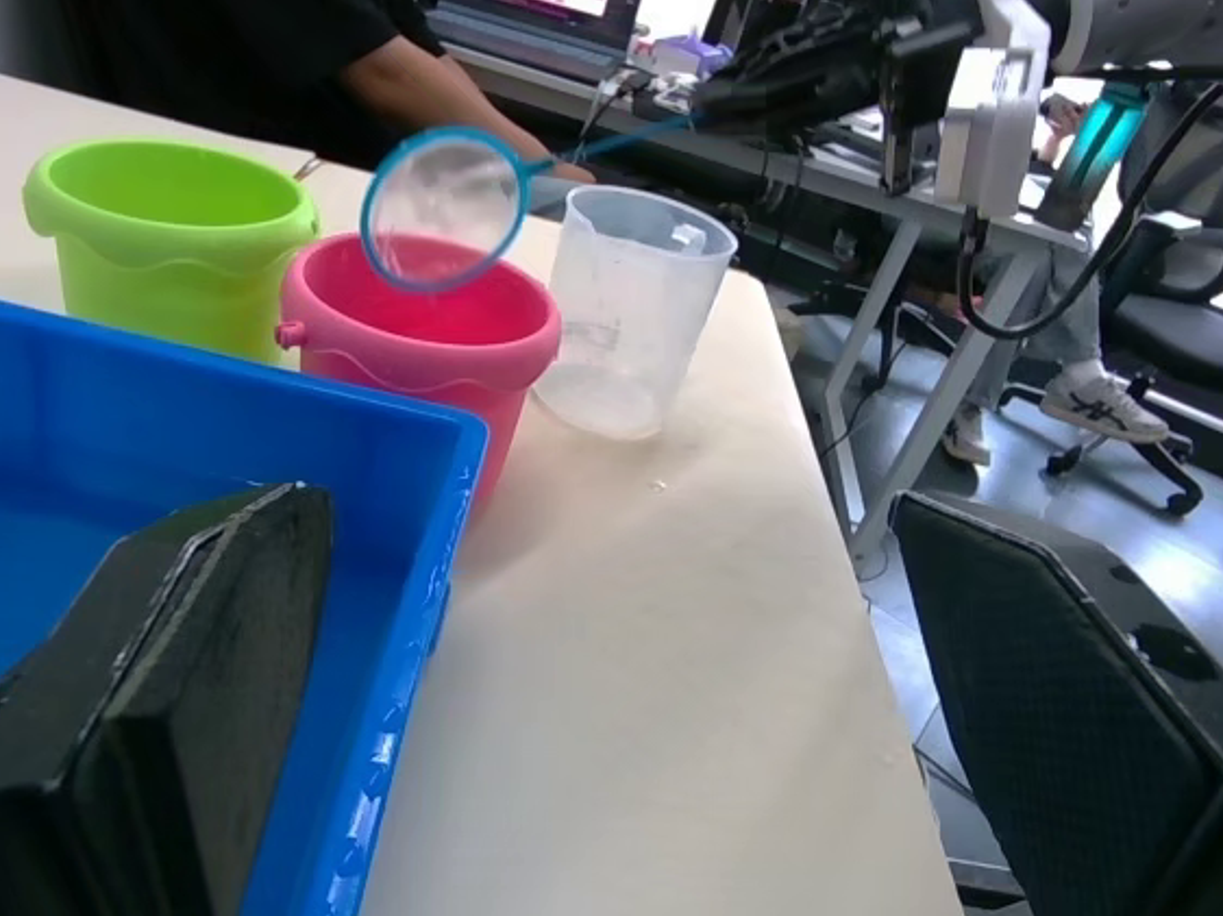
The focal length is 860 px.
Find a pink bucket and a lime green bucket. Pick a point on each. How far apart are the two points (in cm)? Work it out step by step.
Pink bucket: at (401, 351), depth: about 29.4 cm
Lime green bucket: at (179, 236), depth: about 32.1 cm
Gap across the image: about 10.1 cm
Depth gap = 32.1 - 29.4 = 2.7 cm
Total distance = sqrt(gap across the image^2 + depth gap^2) = sqrt(10.1^2 + 2.7^2) = 10.5 cm
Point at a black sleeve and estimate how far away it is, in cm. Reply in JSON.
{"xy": [299, 3], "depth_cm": 87.7}
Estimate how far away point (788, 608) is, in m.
0.355
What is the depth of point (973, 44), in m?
0.310
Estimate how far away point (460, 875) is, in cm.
22.2
